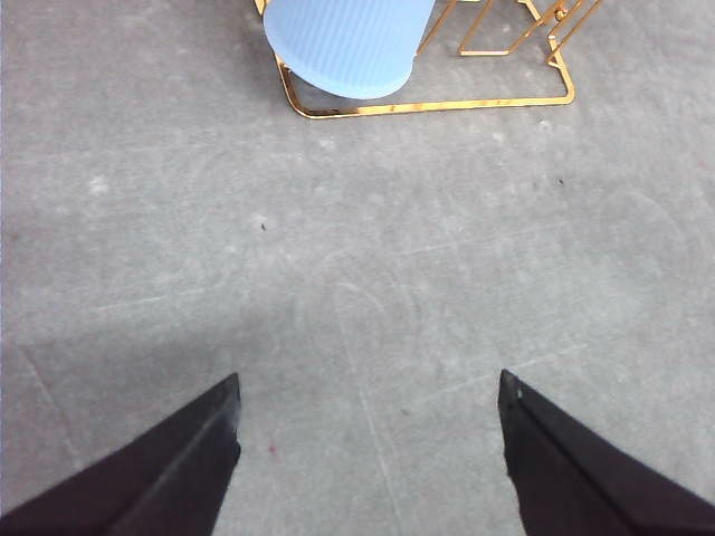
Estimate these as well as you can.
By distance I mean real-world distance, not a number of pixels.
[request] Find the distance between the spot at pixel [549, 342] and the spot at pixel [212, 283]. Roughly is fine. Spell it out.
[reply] One hundred ninety-nine millimetres.
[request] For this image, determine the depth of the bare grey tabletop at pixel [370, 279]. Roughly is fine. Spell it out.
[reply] Two hundred eighty-three millimetres.
